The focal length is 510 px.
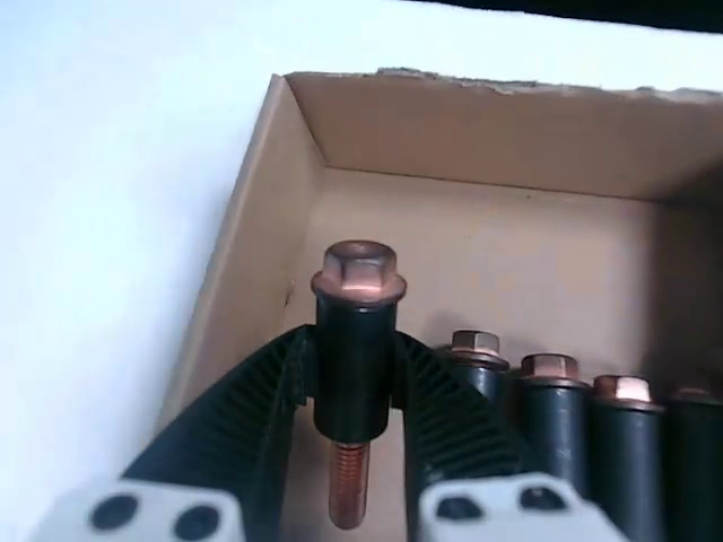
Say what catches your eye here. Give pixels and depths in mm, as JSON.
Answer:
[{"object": "cardboard box", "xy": [262, 216], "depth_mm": 162}]

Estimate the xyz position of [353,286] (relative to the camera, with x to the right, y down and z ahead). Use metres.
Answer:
(-0.001, 0.005, 0.113)

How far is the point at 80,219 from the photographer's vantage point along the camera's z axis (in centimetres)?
21.2

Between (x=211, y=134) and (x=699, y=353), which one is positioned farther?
(x=211, y=134)

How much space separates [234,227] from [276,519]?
0.08m

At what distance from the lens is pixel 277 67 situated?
221 mm

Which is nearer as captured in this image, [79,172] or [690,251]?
[690,251]

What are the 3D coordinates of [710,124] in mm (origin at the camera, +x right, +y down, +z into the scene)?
(102, -41, 148)

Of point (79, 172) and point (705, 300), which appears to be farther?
point (79, 172)

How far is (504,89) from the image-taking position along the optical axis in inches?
5.98

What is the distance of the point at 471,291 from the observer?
0.582ft

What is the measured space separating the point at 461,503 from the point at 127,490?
0.160 ft

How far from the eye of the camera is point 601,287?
6.76 inches

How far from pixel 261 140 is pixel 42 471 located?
0.451 ft

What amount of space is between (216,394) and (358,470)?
5.0 cm

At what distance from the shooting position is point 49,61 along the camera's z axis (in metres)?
0.25

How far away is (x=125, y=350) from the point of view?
188 millimetres

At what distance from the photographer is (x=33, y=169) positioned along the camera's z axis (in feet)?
0.74
